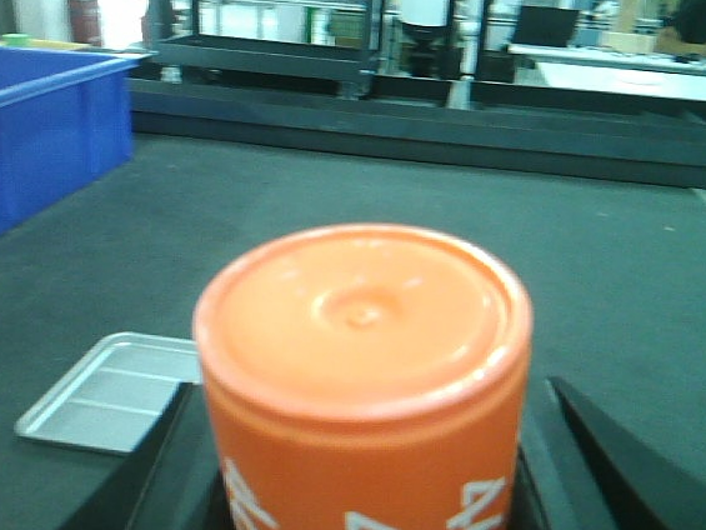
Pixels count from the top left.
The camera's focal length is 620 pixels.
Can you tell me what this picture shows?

A round orange object with white markings is close to the camera above a dark green surface, with a shallow pale tray, a blue bin and a workspace behind it.

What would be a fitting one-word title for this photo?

Closeup

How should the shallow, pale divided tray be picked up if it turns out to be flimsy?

Lift it gently by its rim with support on both sides so it doesn't bend.

Range to the point at (362, 373)?

0.077 meters

What is the depth value of the surface at (360, 284)?

0.092 meters

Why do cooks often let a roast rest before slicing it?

Resting helps the meat hold on to more of its juices when it's cut.

how far the surface at (360, 284) from the point at (362, 373)

0.018 meters

Tell me the distance from the camera to the surface at (387, 313).

0.086 meters

